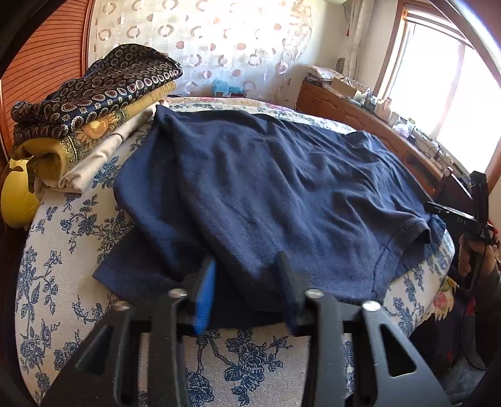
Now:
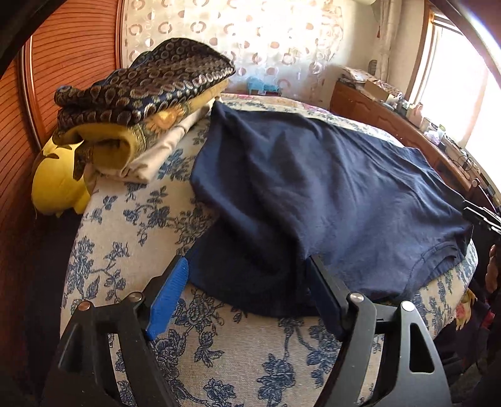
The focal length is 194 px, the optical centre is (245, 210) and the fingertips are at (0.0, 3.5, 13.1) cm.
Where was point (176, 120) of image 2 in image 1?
[109, 128]
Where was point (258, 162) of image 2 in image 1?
[187, 163]
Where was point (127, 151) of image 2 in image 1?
[59, 164]
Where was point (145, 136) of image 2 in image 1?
[76, 147]
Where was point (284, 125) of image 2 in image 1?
[225, 123]
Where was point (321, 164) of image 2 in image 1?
[259, 161]
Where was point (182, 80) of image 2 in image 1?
[116, 88]
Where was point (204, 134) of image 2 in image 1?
[142, 139]
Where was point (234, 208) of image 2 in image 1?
[149, 213]
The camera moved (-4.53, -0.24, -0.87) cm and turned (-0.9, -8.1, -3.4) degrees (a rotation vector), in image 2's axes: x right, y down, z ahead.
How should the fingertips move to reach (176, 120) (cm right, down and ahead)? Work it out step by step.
Same point in image 1: (109, 128)
Lens distortion: too large to triangulate
Estimated depth: about 18.6 cm
Right of the camera: about -7.5 cm
Down from the camera: about -9.8 cm
From the fingertips = (right, down, depth) - fingertips = (-7.5, -9.8, 18.6) - (0.0, 3.5, 13.1) = (-7.5, -13.3, 5.5) cm
Between the fingers? no
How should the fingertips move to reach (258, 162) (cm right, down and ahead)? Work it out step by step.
Same point in image 1: (187, 163)
Lens distortion: too large to triangulate
Estimated depth: about 18.9 cm
Right of the camera = (x - centre x) * depth / focal length = (258 - 245) * 18.9 / 194 = 1.3 cm
Down from the camera = (y - centre y) * depth / focal length = (162 - 210) * 18.9 / 194 = -4.7 cm
From the fingertips = (right, down, depth) - fingertips = (1.3, -4.7, 18.9) - (0.0, 3.5, 13.1) = (1.3, -8.2, 5.8) cm
Between the fingers? no
